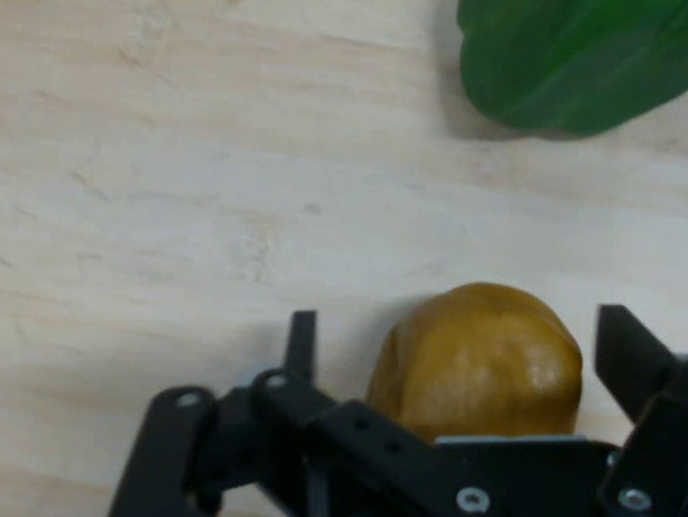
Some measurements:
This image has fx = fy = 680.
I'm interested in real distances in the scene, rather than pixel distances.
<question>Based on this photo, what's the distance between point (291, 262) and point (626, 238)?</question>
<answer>11.3 cm</answer>
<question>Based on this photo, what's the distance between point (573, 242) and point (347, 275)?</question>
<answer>7.7 cm</answer>
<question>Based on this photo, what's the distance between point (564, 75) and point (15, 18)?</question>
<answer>18.8 cm</answer>
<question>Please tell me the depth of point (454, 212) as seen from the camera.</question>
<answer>23.0 cm</answer>
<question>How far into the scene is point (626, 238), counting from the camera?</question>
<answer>23.1 cm</answer>
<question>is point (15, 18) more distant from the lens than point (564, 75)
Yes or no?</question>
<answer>Yes</answer>
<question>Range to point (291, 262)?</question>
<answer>22.4 cm</answer>
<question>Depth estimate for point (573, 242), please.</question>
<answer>22.9 cm</answer>
